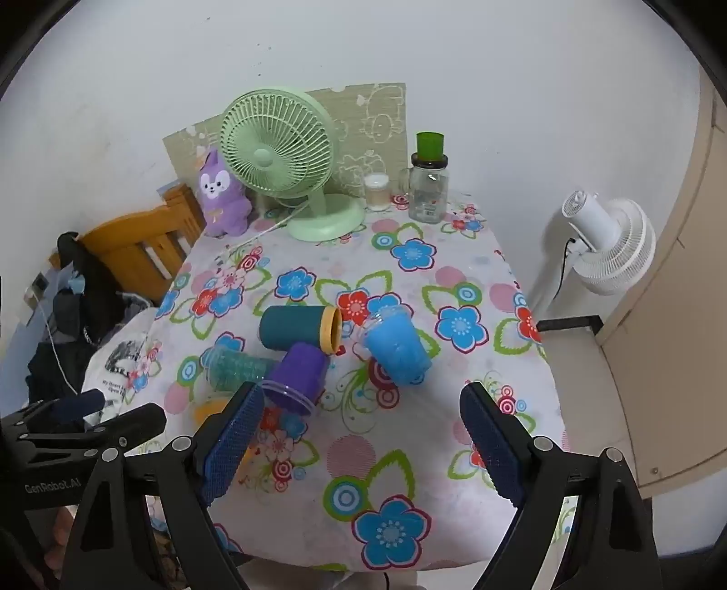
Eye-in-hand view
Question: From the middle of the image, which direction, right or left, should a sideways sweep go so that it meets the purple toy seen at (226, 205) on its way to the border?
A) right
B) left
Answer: B) left

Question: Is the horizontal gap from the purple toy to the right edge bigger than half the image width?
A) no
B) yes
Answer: B) yes

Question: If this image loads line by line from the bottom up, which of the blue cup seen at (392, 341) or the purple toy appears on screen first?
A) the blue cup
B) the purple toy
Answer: A) the blue cup

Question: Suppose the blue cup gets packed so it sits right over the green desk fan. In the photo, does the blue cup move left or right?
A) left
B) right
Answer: A) left

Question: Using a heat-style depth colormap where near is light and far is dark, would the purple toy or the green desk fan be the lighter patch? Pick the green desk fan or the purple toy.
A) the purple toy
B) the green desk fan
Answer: B) the green desk fan

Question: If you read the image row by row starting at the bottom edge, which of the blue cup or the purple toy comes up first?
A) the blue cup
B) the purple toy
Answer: A) the blue cup

